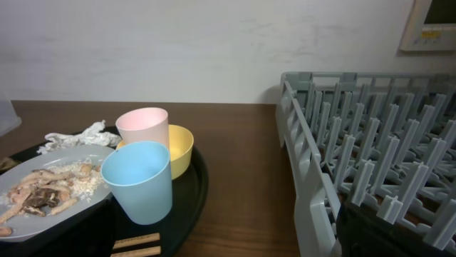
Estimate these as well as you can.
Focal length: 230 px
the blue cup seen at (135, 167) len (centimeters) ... 10
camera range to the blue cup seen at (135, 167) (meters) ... 0.30
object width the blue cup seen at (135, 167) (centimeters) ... 7
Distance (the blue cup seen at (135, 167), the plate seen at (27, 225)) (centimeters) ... 15
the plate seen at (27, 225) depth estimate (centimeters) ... 29
